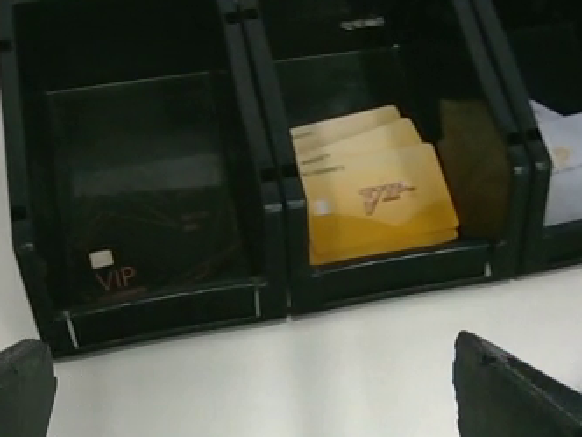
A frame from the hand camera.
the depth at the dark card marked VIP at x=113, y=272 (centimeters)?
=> The camera is 35.6 cm from the dark card marked VIP at x=113, y=272.
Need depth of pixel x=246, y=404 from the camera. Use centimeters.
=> It's about 34.7 cm away.
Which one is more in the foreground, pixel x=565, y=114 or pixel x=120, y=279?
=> Pixel x=120, y=279, I think.
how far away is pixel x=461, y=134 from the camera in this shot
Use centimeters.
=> It's roughly 37.4 cm from the lens.
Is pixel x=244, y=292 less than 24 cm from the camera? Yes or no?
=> no
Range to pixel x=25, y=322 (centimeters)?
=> Pixel x=25, y=322 sits about 35.1 cm away.
